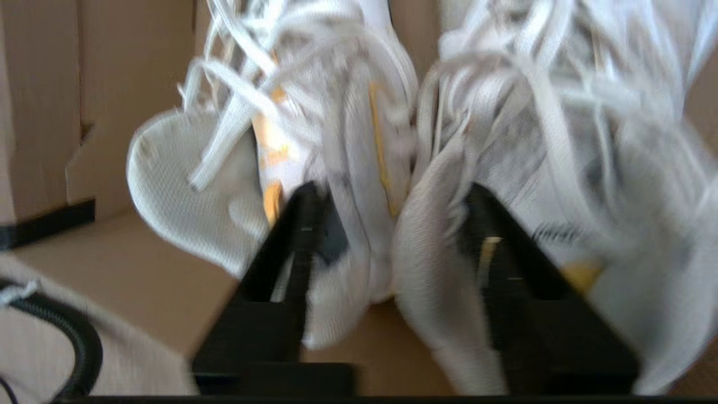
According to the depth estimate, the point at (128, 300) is 17.8 cm from the camera.
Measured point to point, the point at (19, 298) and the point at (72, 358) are 8.5 cm apart.
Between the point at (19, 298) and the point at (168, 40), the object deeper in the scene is the point at (19, 298).
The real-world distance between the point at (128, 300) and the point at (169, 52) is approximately 14.9 cm.
